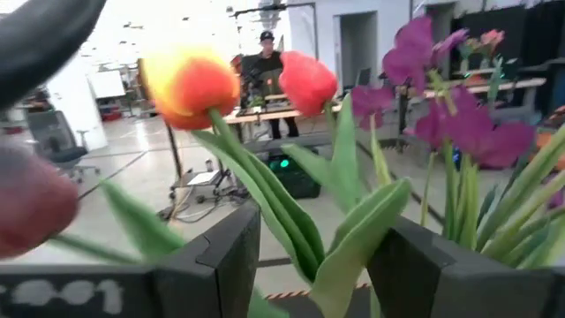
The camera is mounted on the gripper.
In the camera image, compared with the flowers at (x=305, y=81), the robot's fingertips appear lower.
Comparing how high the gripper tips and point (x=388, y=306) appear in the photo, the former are higher.
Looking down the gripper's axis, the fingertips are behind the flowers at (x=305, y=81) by 9.5 centimetres.
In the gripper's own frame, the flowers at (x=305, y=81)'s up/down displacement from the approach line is 4.1 centimetres up.
